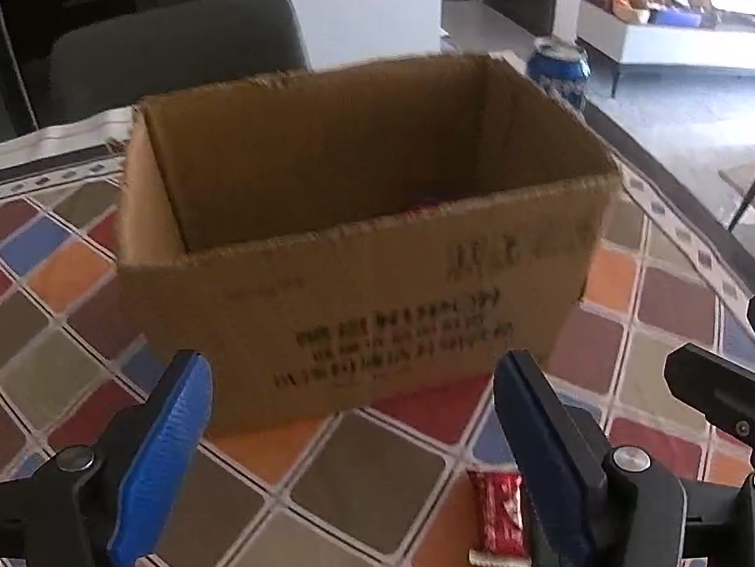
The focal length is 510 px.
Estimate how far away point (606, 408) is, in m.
0.28
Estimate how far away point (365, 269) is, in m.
0.21
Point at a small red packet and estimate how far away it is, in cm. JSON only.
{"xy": [499, 549], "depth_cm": 20.9}
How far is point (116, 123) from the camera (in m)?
0.60
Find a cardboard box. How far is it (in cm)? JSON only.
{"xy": [356, 236], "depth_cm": 19.5}
